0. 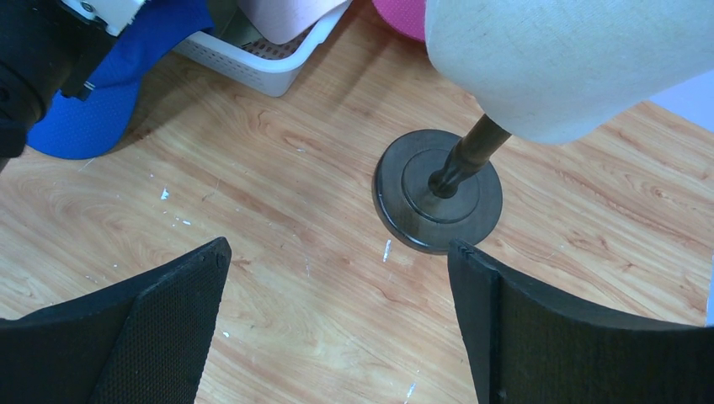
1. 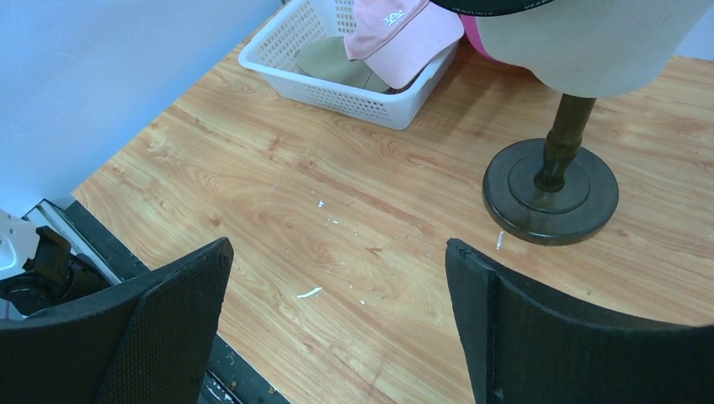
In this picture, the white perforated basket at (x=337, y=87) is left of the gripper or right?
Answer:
Left.
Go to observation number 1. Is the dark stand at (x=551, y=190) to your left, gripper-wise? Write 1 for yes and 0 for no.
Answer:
0
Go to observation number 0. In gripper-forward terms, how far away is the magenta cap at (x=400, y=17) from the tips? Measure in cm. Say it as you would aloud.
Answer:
Thirty-five centimetres.
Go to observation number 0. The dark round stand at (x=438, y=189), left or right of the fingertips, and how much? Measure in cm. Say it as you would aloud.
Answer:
Right: ten centimetres.
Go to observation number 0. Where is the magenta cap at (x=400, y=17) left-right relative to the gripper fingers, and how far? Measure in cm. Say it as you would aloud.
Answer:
Right: six centimetres.
